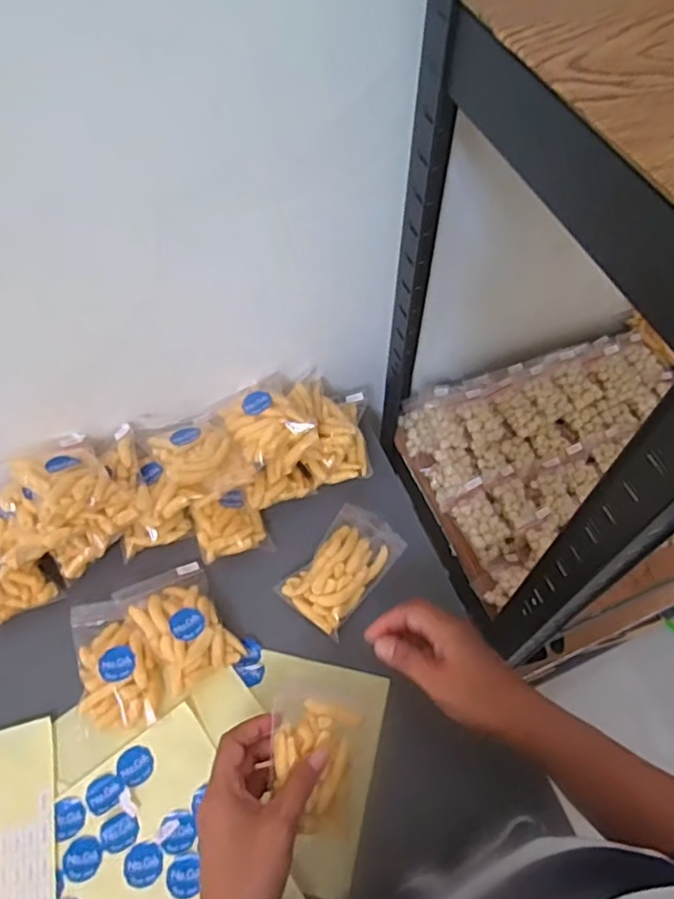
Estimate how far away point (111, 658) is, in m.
0.506
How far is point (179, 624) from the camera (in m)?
0.518
